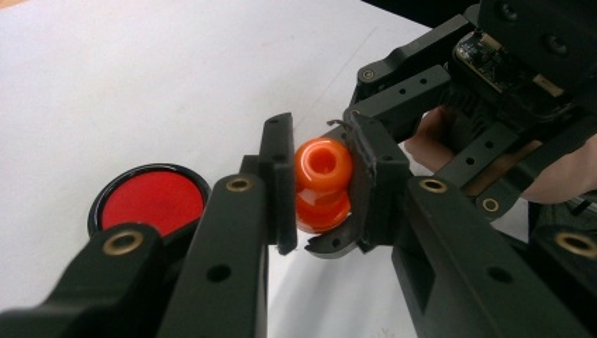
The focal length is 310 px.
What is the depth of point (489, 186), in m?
0.112
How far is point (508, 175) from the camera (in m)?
0.109
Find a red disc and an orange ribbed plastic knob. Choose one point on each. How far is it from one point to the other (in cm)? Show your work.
Red disc: at (156, 200), depth ≈ 18.2 cm
Orange ribbed plastic knob: at (321, 157), depth ≈ 10.1 cm
Gap across the image ≈ 9.5 cm
Depth gap = 18.2 - 10.1 = 8.1 cm
Total distance = √(gap across the image² + depth gap²) = √(9.5² + 8.1²) = 12.5 cm
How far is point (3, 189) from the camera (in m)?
0.181
